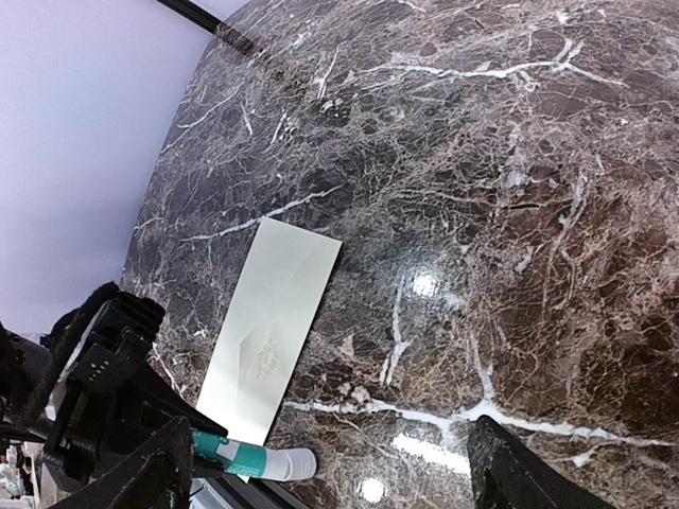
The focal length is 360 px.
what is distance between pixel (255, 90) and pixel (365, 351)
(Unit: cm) 37.7 centimetres
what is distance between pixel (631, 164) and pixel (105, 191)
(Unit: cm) 79.3 centimetres
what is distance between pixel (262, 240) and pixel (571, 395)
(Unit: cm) 27.4 centimetres
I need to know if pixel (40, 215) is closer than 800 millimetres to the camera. yes
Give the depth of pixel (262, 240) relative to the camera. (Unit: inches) 13.0 inches
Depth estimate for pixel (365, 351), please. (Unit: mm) 231 millimetres
